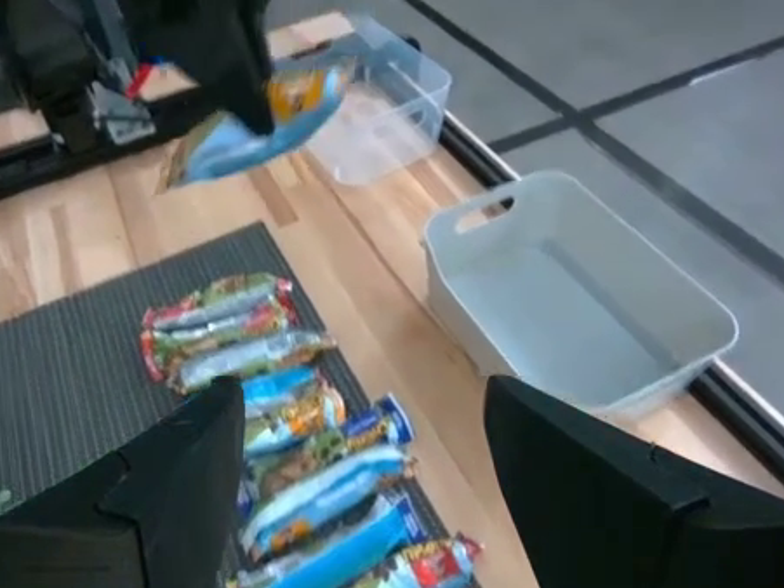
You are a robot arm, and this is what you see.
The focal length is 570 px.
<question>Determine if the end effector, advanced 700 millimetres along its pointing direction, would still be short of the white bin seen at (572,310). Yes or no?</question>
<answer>No</answer>
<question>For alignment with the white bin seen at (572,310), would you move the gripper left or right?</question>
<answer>Right</answer>
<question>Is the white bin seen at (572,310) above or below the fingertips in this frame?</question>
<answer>Above</answer>
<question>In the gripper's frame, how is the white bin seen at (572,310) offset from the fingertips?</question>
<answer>Right: 198 millimetres, down: 113 millimetres, forward: 346 millimetres</answer>
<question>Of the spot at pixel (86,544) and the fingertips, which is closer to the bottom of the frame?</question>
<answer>The spot at pixel (86,544)</answer>
